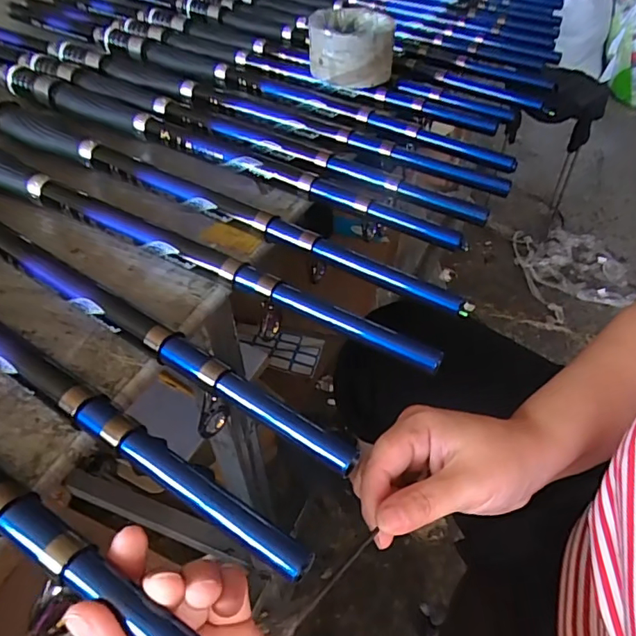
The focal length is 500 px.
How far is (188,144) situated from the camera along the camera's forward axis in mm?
426

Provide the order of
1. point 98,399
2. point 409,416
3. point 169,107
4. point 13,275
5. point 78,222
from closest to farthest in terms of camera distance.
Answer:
point 98,399
point 409,416
point 13,275
point 78,222
point 169,107

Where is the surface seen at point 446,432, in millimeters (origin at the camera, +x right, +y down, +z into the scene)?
(70, 62, 261)

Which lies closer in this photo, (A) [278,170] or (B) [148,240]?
(B) [148,240]

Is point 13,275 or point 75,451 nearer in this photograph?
point 75,451

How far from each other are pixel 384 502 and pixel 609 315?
145.5cm

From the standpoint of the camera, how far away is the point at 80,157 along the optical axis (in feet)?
1.36

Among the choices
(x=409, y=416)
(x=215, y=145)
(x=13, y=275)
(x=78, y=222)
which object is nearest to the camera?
(x=409, y=416)

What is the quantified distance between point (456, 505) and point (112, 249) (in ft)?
0.89

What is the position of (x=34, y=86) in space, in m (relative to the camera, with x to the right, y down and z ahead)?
(-0.259, -0.212, 0.498)

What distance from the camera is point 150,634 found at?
175mm

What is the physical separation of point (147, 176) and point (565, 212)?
5.524ft

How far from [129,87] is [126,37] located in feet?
0.47

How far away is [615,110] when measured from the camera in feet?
7.52

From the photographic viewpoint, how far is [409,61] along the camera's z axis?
57.2 centimetres

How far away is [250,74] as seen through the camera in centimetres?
53.2

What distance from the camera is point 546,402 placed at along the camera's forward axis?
0.30 metres

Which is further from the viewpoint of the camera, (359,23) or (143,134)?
(359,23)

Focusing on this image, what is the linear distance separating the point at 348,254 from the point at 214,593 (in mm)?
207

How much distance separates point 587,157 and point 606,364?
206.6 cm

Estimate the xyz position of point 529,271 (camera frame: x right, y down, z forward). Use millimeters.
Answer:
(672, -144, 1542)

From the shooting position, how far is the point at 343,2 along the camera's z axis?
0.75m

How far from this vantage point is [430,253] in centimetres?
130.9
